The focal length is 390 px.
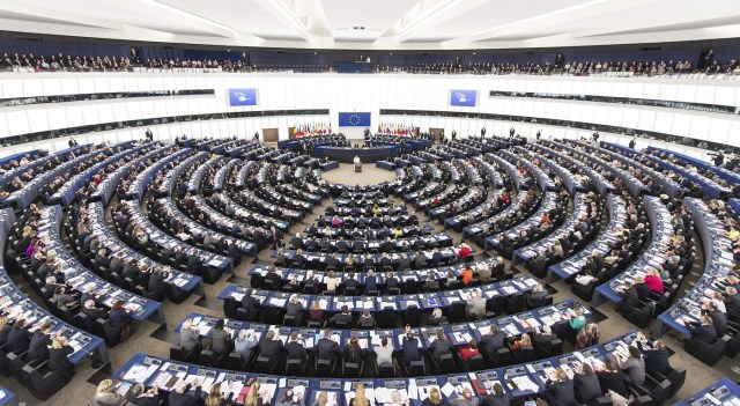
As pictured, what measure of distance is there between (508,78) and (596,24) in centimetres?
1539

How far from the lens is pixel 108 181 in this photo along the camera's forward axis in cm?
2269

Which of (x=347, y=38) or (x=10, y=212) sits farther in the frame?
(x=347, y=38)

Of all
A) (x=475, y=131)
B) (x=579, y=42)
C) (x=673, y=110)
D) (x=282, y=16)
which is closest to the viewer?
(x=282, y=16)

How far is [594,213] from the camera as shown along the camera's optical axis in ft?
59.8

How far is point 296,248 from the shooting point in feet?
53.5

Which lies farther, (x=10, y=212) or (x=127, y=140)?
(x=127, y=140)

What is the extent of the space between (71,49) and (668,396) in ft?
150

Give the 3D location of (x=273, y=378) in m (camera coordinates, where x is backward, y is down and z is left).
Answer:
(-8.59, 3.92, 2.15)

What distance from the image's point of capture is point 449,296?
12195 mm

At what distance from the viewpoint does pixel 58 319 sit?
1033cm

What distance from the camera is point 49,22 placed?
29.3 metres

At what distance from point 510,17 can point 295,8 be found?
1583 centimetres

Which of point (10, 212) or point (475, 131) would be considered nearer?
point (10, 212)

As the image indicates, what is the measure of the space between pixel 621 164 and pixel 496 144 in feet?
42.0

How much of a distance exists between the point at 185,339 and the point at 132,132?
33.9 metres

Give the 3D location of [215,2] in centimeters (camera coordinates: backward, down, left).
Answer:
(-1989, -1033, 797)

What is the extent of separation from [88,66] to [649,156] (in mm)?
45289

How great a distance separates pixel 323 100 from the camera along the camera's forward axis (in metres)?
46.8

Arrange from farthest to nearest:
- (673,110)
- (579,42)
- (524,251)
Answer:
(579,42)
(673,110)
(524,251)

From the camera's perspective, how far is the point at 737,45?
29172mm

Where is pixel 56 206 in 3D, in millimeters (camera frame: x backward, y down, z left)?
(-18109, 163, 14756)

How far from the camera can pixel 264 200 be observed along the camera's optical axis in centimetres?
2305
